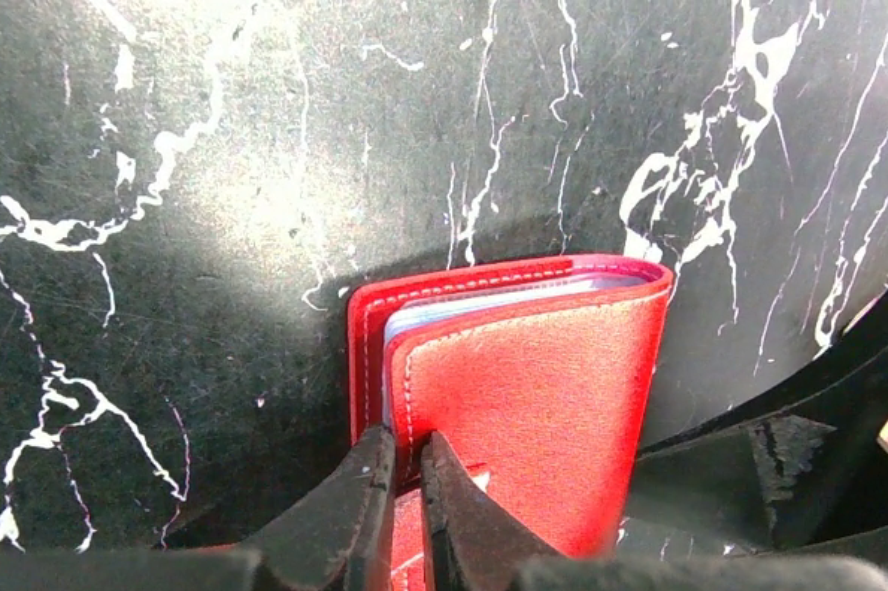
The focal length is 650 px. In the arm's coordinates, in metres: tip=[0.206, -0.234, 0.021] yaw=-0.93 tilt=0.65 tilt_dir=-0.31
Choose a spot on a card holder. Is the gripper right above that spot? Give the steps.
Card holder: at (520, 376)
Spot straight below the gripper: (378, 415)
Offset right in the picture ≈ 0.023 m
Offset up in the picture ≈ 0.016 m
Picture right, in the arm's axes = (cos(yaw), sin(yaw)) = (cos(-0.93), sin(-0.93)) = (0.598, -0.802)
Picture up, in the arm's axes = (-sin(yaw), cos(yaw)) = (0.802, 0.598)
Move = offset right * picture right + offset up * picture up = 0.023 * (0.598, -0.802) + 0.016 * (0.802, 0.598) = (0.027, -0.009) m
Target = tip + move = (0.206, -0.234) + (0.027, -0.009) = (0.233, -0.243) m
Length of the move = sqrt(0.027^2 + (-0.009)^2) = 0.028 m
Lined up (within 0.02 m)? 0.028 >= 0.02, so no
